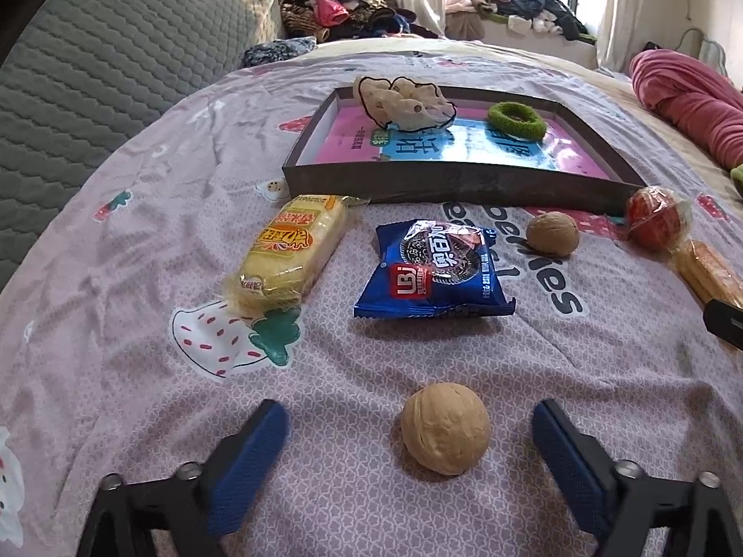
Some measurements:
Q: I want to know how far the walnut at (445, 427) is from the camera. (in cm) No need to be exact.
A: roughly 10 centimetres
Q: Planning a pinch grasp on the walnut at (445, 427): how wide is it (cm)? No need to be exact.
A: roughly 3 centimetres
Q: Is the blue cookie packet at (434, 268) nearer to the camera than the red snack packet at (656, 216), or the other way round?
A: the blue cookie packet
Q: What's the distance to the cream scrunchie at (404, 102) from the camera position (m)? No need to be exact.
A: roughly 0.27 metres
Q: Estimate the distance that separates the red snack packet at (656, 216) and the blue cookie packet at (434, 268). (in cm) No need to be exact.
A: roughly 17 centimetres
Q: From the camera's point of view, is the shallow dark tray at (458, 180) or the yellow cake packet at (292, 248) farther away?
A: the shallow dark tray
